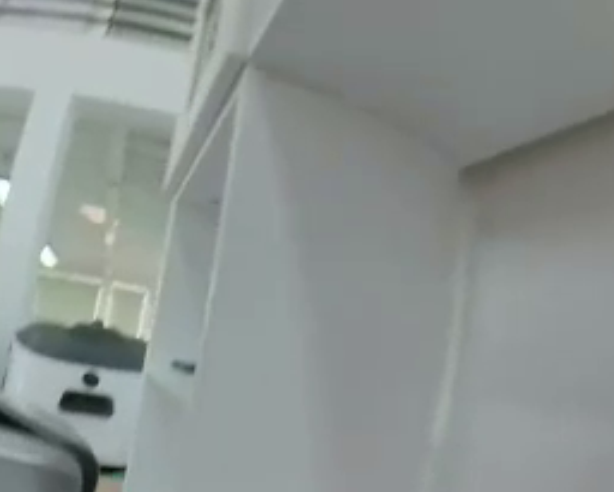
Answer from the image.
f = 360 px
Input: Find which of point x=241, y=190 and point x=382, y=229 lies farther from the camera. Use a full sentence.
Output: Of point x=241, y=190 and point x=382, y=229, the one with the larger depth is point x=382, y=229.
Input: What's the camera depth reading for point x=128, y=75 in cm? Use a full sentence.
Output: Measured from the camera, point x=128, y=75 is 177.0 centimetres away.
Input: how far away is point x=315, y=471 from the camera in this shot
In cm, please. Use a full sentence.
Output: The camera is separated from point x=315, y=471 by 22.9 centimetres.
Input: Find the depth of point x=140, y=488. In cm, please. Use a full sentence.
Output: Point x=140, y=488 lies at roughly 36.3 centimetres from the camera.
Input: Estimate the depth separation of point x=111, y=174 relative to point x=320, y=44. In cm, please. Use a full sentence.
Output: Along the optical axis, point x=111, y=174 is offset behind point x=320, y=44 by 225.3 centimetres.
Input: Kindly provide the distance between point x=315, y=471 and point x=128, y=75. In cm, please. Use a full sentence.
Output: Measured in 3D, the distance from point x=315, y=471 to point x=128, y=75 is 208.2 centimetres.
